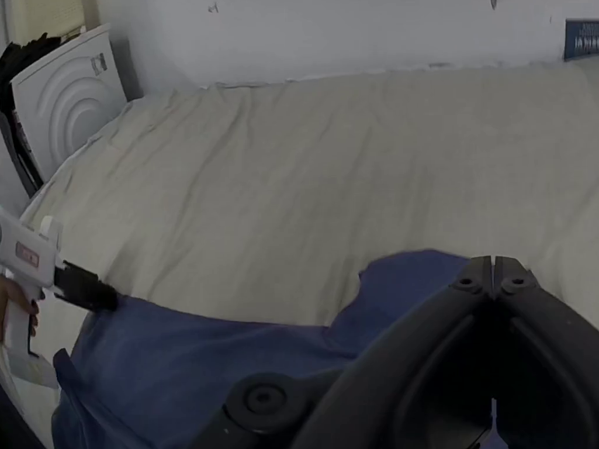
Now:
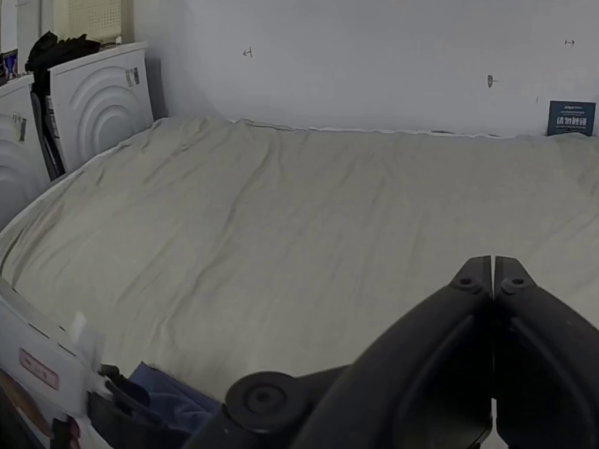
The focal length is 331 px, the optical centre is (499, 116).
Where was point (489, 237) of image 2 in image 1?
[515, 192]
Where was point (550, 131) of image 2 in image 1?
[568, 55]
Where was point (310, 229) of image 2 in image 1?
[276, 207]
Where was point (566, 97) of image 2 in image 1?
[583, 16]
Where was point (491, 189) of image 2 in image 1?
[510, 128]
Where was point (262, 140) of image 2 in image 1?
[233, 102]
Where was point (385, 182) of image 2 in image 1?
[373, 131]
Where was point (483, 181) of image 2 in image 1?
[498, 119]
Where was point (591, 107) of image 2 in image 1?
out of view
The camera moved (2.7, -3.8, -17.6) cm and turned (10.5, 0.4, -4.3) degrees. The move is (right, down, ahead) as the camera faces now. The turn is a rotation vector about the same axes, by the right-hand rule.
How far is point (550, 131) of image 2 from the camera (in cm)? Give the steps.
In image 1: (568, 55)
Lens distortion: small
Without the rotation = (568, 55) rotated by (-10.5, -0.4, 4.3) degrees = (567, 121)
Shift in x = 567 - 550 = 17 px
Pixels from centre = 567 - 499 = 68 px
Depth = (focal length * move right - pixels from centre * move ahead) / shift = (331 * 2.7 - 68 * (-17.6)) / 17 = (893.7 - (-1196.8)) / 17 = 2090.5 / 17 = 123.0 cm
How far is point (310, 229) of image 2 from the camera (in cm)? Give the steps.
In image 1: (276, 207)
Lens distortion: too large to triangulate
Depth by eye: about 53.6 cm
